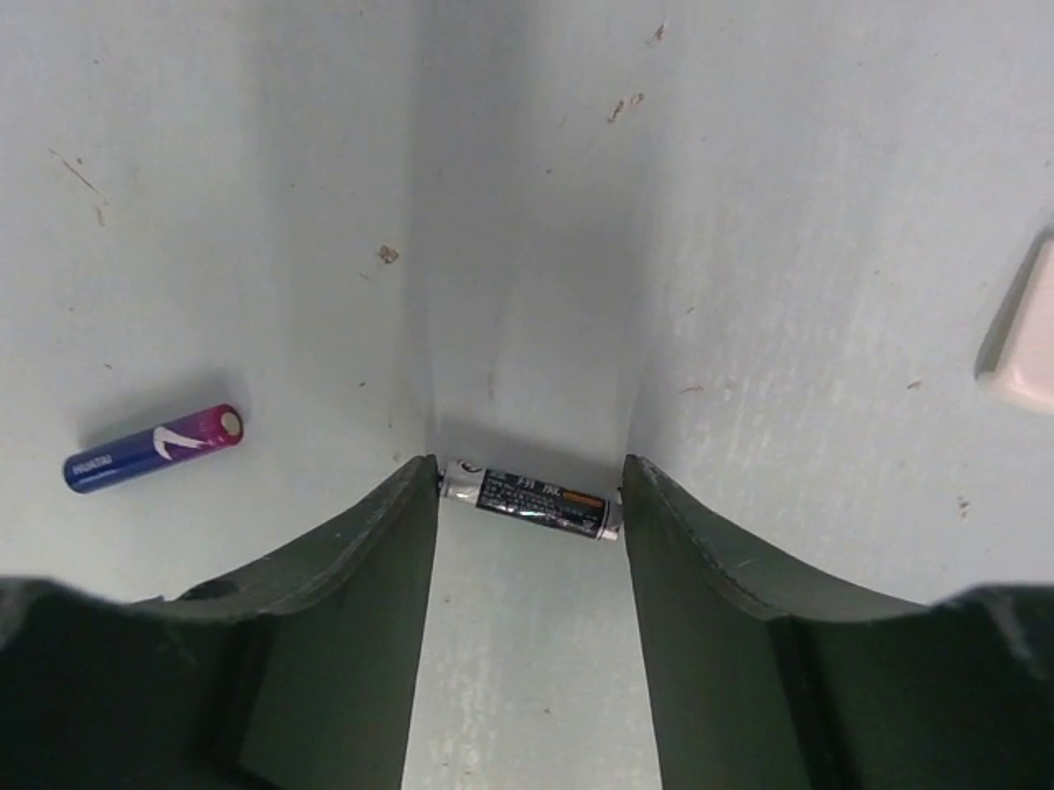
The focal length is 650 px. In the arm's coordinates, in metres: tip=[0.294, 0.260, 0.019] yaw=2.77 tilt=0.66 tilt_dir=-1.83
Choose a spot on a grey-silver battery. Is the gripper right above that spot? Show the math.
Grey-silver battery: at (531, 499)
Spot straight below the gripper: (530, 467)
Error right in the picture ≈ 0.001 m
Error up in the picture ≈ -0.007 m
Picture right, in the arm's axes = (cos(yaw), sin(yaw)) = (cos(2.77), sin(2.77)) = (-0.932, 0.363)
Picture up, in the arm's axes = (-sin(yaw), cos(yaw)) = (-0.363, -0.932)
Move = error right · picture right + error up · picture up = 0.001 · (-0.932, 0.363) + (-0.007) · (-0.363, -0.932) = (0.002, 0.007) m
New position = tip + move = (0.294, 0.260) + (0.002, 0.007) = (0.296, 0.267) m
Distance to move = √(0.002² + 0.007²) = 0.007 m
Lined up (within 0.02 m)? 0.007 < 0.02, so yes
